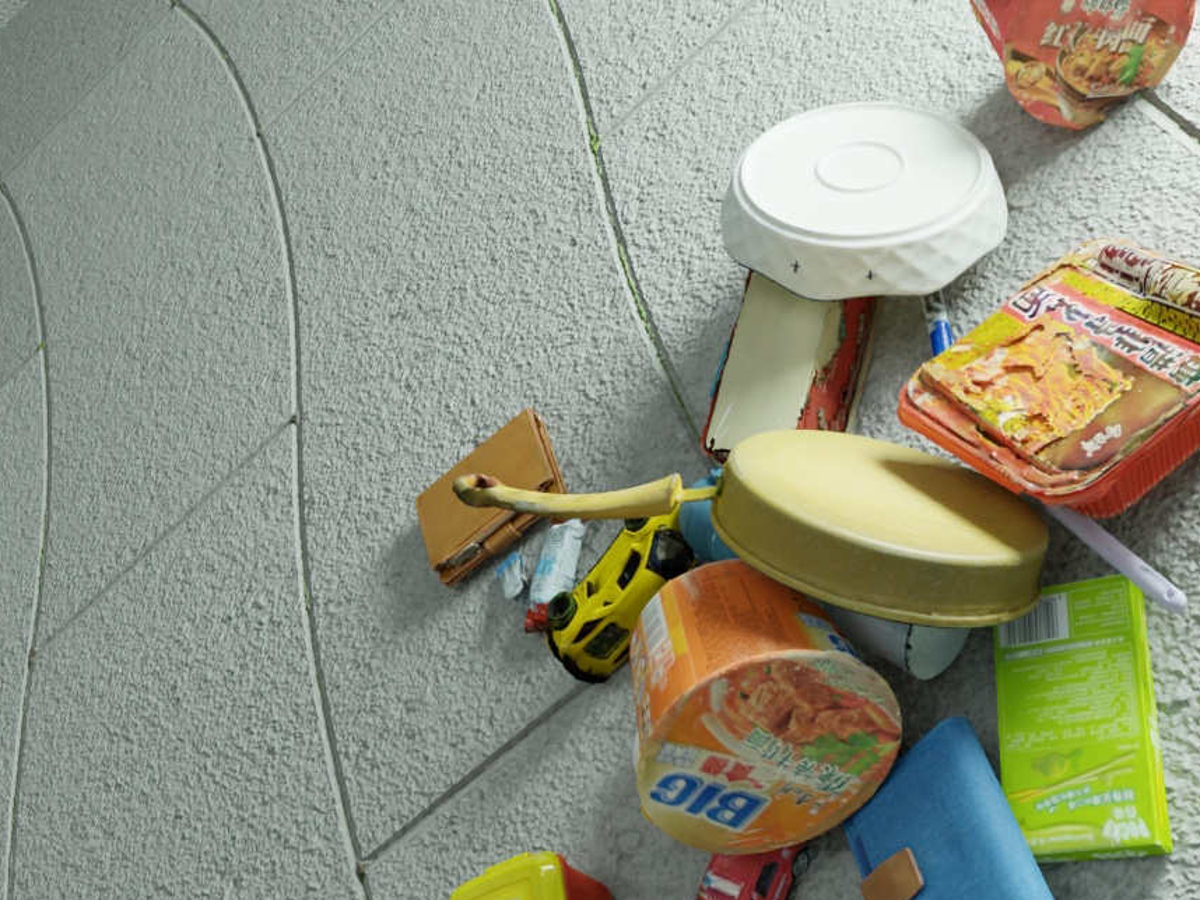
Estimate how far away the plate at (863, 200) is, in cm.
90.4
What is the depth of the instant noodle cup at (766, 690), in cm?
74.4
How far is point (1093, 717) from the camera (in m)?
0.71
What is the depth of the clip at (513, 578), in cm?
100.9
